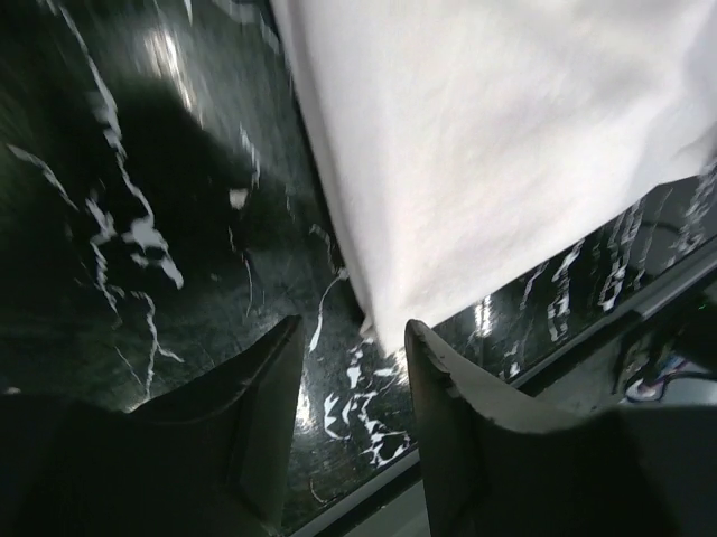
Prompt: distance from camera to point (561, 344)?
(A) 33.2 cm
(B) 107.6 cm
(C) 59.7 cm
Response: (A) 33.2 cm

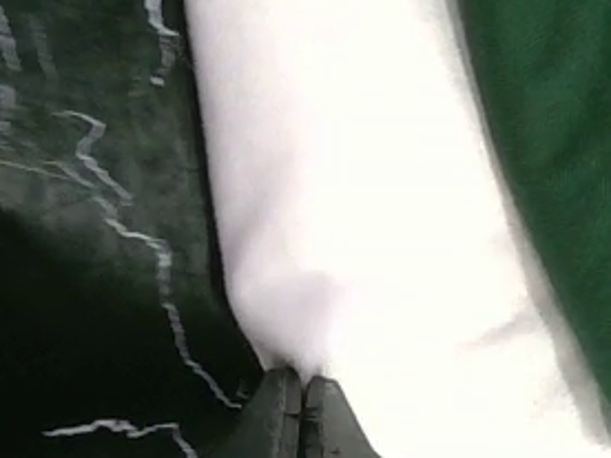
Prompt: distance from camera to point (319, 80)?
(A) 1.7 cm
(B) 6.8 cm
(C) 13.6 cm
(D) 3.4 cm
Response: (C) 13.6 cm

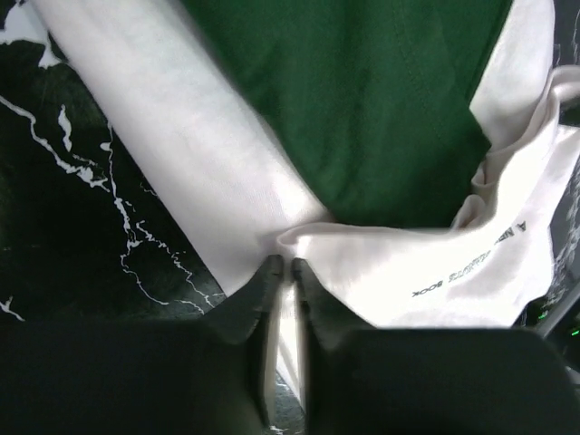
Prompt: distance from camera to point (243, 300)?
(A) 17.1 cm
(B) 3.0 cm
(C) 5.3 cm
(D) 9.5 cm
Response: (D) 9.5 cm

